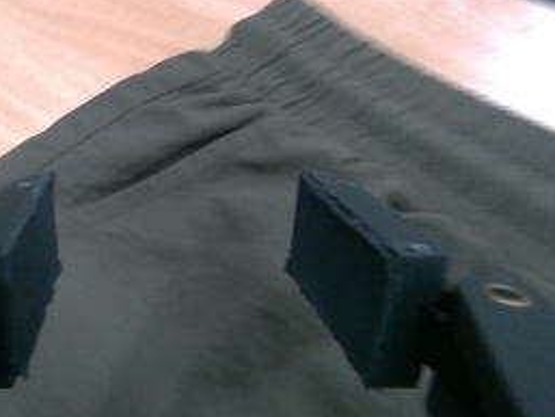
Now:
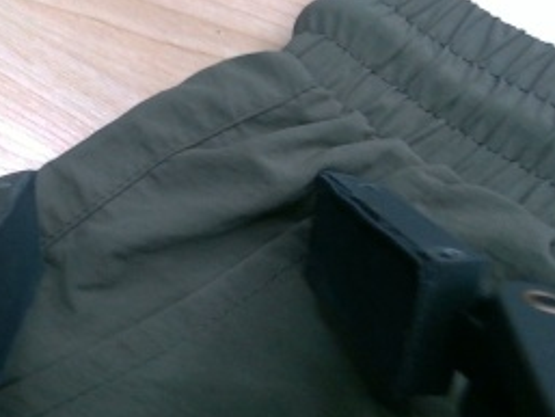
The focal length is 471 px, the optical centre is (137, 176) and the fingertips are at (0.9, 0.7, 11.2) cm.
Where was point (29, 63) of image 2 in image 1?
[52, 74]
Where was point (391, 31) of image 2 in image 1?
[281, 40]
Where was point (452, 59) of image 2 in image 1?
[318, 58]
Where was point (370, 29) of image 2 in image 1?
[267, 38]
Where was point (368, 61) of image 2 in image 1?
[262, 58]
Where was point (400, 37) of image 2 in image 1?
[286, 44]
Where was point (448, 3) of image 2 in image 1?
[322, 24]
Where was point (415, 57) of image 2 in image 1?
[293, 56]
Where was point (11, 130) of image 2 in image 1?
[39, 114]
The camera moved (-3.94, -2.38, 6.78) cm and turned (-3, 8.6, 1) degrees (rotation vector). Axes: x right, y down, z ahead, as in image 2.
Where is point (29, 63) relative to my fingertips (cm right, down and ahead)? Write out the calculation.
Same point in image 1: (52, 74)
Lens distortion: small
Corrected for the turn = (52, 74) rotated by (3, -8.6, -1) degrees = (-27, 45)
Parallax in x = -27 − 29 = -56 px
Pixels from centre = -27 − 137 = -164 px
Depth = (focal length × move right − pixels from centre × move ahead) / parallax = (471 × (-3.94) − (-164) × 6.78) / (-56) = (-1855.74 − (-1111.92)) / (-56) = -743.82 / (-56) = 13.3 cm
Right of the camera = (x − centre x) × depth / focal length = (29 − 137) × 13.3 / 471 = -3.0 cm
Down from the camera = (y − centre y) × depth / focal length = (63 − 176) × 13.3 / 471 = -3.2 cm
Offset = (right, down, depth) − fingertips = (-3.0, -3.2, 13.3) − (0.9, 0.7, 11.2) = (-3.9, -3.9, 2.1) cm
If I closed now, would that point be between the fingertips? no
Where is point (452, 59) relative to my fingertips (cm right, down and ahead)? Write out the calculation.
Same point in image 1: (318, 58)
Lens distortion: small
Corrected for the turn = (318, 58) rotated by (3, -8.6, -1) degrees = (241, 35)
Parallax in x = 241 − 452 = -211 px
Pixels from centre = 241 − 137 = 104 px
Depth = (focal length × move right − pixels from centre × move ahead) / parallax = (471 × (-3.94) − 104 × 6.78) / (-211) = (-1855.74 − 705.12) / (-211) = -2560.86 / (-211) = 12.1 cm
Right of the camera = (x − centre x) × depth / focal length = (452 − 137) × 12.1 / 471 = 8.1 cm
Down from the camera = (y − centre y) × depth / focal length = (59 − 176) × 12.1 / 471 = -3.0 cm
Offset = (right, down, depth) − fingertips = (8.1, -3.0, 12.1) − (0.9, 0.7, 11.2) = (7.2, -3.7, 0.9) cm
If I closed now, would that point be between the fingertips? no
